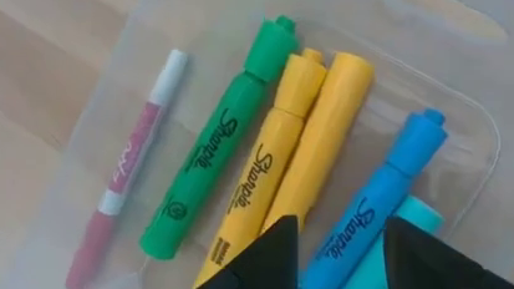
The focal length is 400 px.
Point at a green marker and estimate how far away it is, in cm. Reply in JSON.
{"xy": [212, 148], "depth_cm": 18.5}
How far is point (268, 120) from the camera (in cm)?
18.1
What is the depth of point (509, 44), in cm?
18.1
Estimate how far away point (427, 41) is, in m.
0.188
